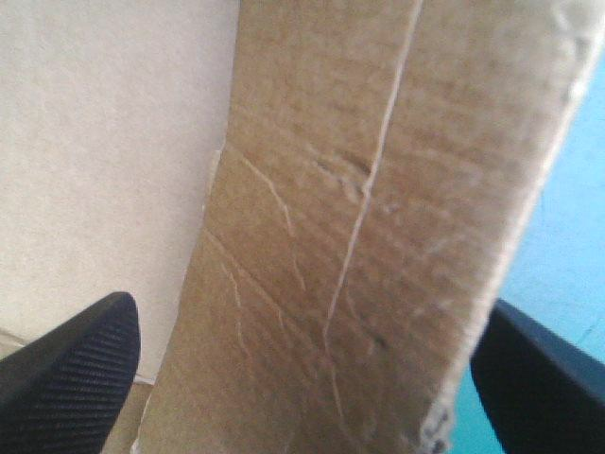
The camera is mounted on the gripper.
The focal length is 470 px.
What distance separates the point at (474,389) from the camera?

about 0.196 meters

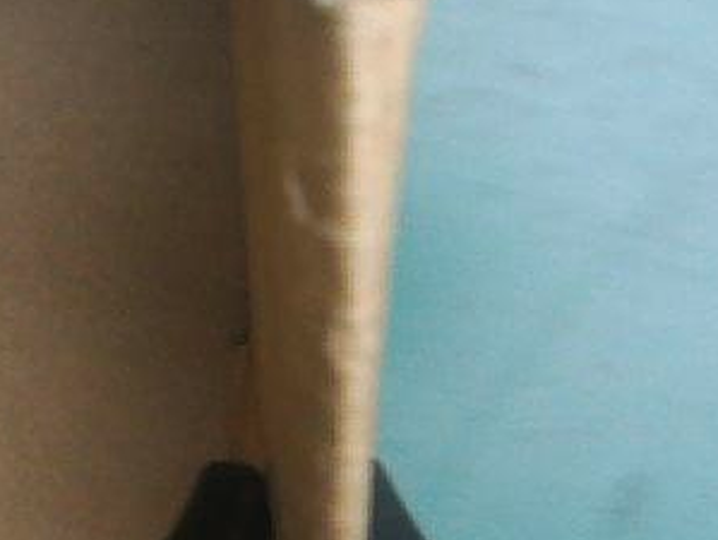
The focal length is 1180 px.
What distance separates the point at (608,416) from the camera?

about 0.208 meters

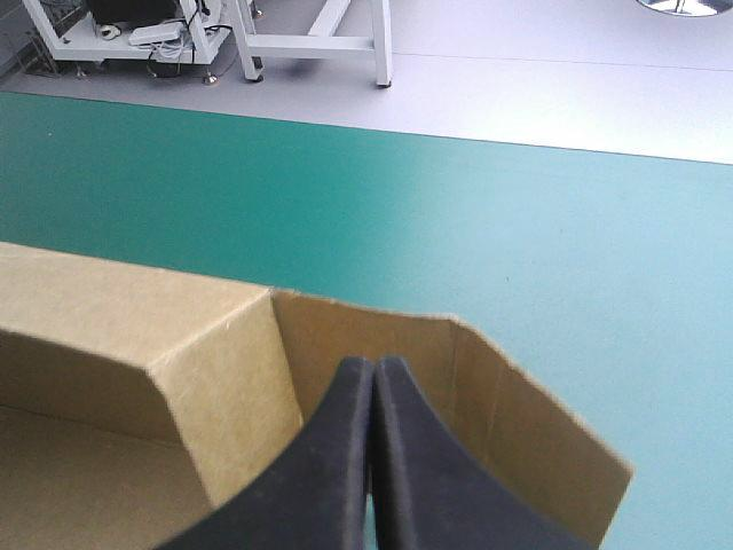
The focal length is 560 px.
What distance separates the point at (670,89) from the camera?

about 1.720 meters

